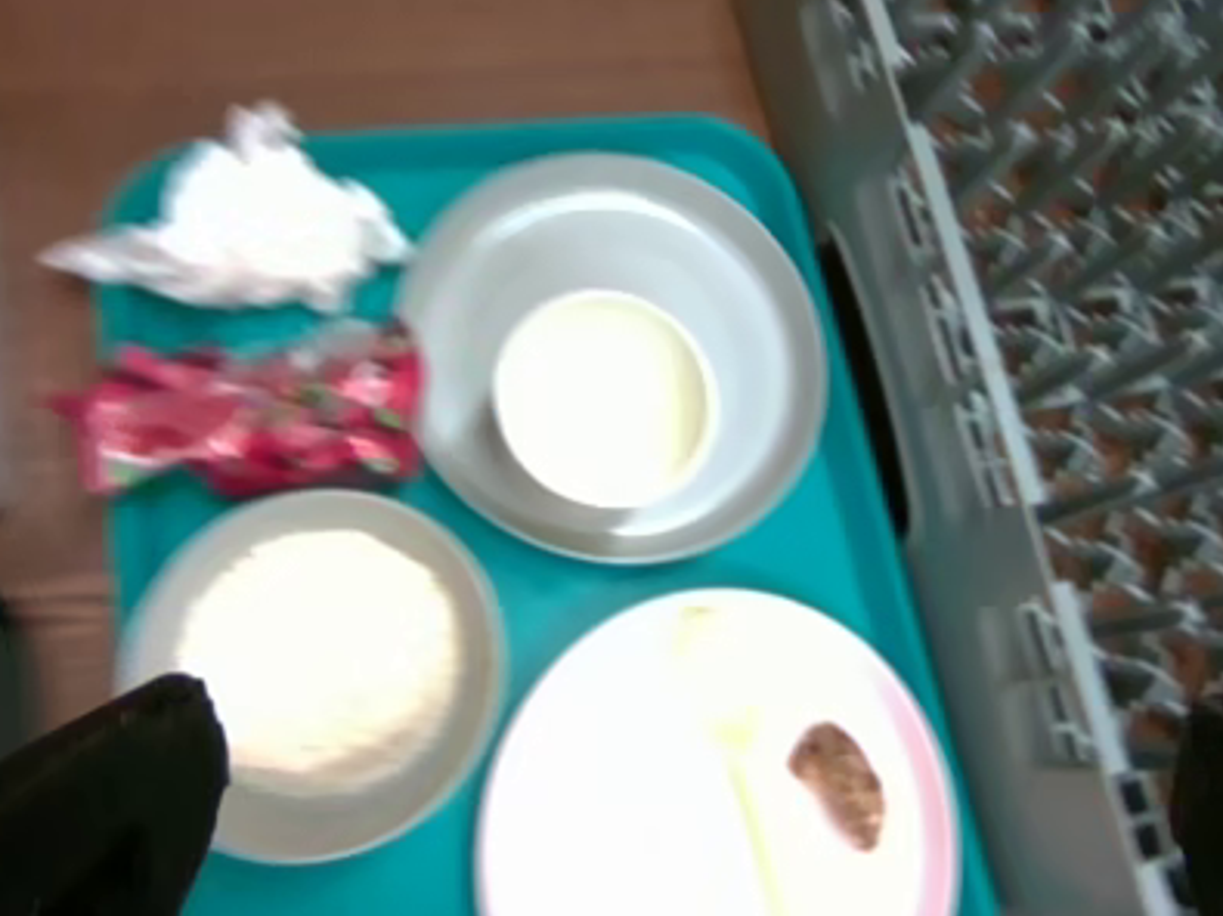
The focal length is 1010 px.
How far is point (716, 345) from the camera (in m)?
0.461
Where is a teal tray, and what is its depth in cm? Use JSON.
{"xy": [815, 555], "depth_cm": 44.4}
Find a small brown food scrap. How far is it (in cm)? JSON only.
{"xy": [831, 762], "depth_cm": 40.7}
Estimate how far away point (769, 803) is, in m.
0.400
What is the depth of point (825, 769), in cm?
40.6
